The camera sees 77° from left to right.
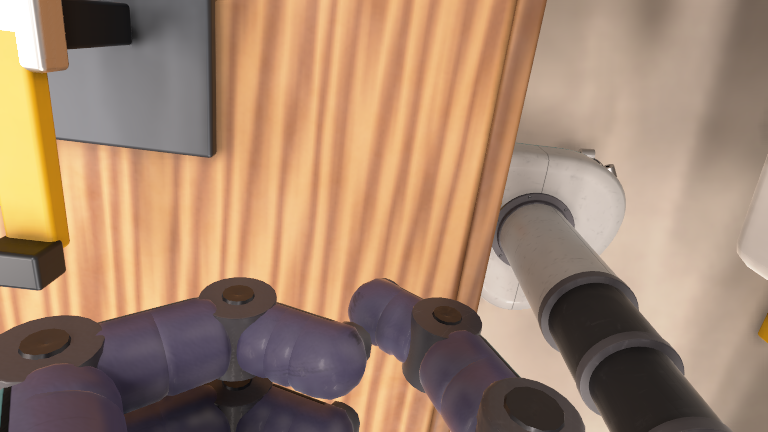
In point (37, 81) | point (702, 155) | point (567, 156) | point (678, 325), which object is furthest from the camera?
point (678, 325)

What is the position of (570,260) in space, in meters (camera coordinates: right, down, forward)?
(0.308, 0.074, 0.793)

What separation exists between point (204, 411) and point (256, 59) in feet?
1.207

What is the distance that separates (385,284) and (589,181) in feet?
3.444

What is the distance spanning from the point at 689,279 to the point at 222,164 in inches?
57.18

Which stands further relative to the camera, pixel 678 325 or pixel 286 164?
pixel 678 325

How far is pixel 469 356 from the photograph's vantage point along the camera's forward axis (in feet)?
0.237

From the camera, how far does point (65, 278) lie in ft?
1.545

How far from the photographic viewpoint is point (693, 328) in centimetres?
147.2

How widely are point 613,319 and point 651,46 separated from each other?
841 millimetres

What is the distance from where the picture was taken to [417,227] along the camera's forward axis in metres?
0.444

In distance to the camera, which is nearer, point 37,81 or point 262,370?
point 262,370

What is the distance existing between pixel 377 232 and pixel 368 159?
70 mm

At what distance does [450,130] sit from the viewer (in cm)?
41.0

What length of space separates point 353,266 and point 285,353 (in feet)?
1.311

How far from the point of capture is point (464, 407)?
0.067 m

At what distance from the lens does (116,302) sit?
1.575 feet

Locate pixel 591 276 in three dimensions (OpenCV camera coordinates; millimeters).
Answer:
(318, 93, 735)

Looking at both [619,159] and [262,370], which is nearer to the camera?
[262,370]

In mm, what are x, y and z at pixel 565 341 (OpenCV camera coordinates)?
(261, 181, 690)

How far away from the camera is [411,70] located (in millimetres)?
393

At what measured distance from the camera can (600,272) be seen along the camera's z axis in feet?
2.445

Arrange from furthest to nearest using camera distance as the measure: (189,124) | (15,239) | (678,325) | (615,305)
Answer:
(678,325) > (615,305) > (189,124) > (15,239)
